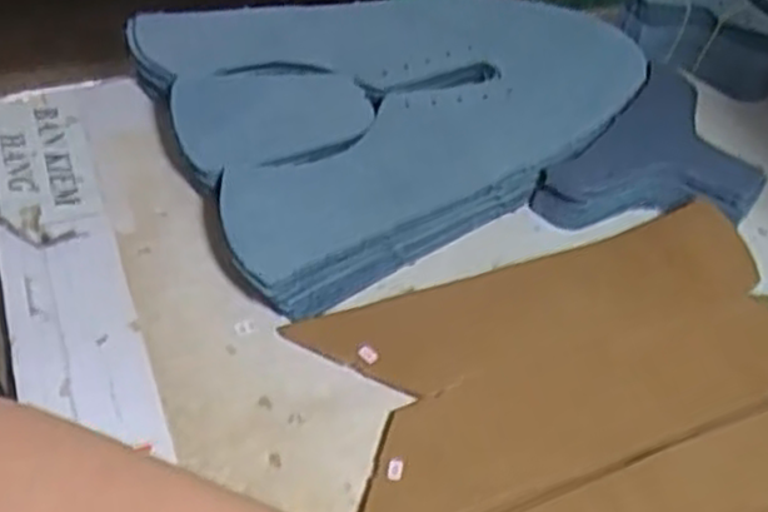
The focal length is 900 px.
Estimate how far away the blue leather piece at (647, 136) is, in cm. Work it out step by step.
Opposite edges: (691, 84), (552, 225)
Physical span ≈ 11.4 cm
Span in the image = √((691 - 552)² + (225 - 84)²) = 198 px
Distance from the camera = focal length × physical span / span in the image = 900 × 11.4 / 198 = 51.8 cm
